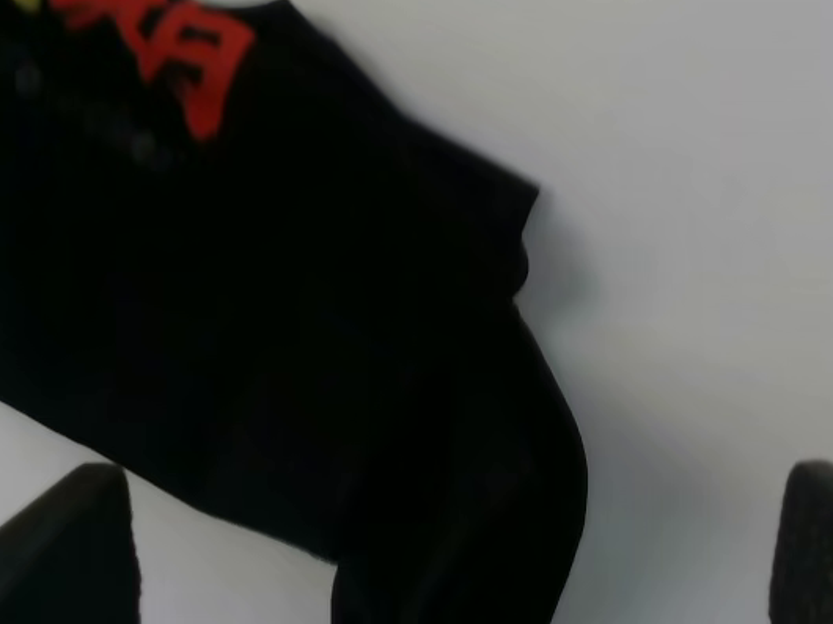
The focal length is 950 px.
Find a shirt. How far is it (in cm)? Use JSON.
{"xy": [231, 296], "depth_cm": 30.2}
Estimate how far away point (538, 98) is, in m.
0.315
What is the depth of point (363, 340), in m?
0.297
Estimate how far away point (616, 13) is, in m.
0.314
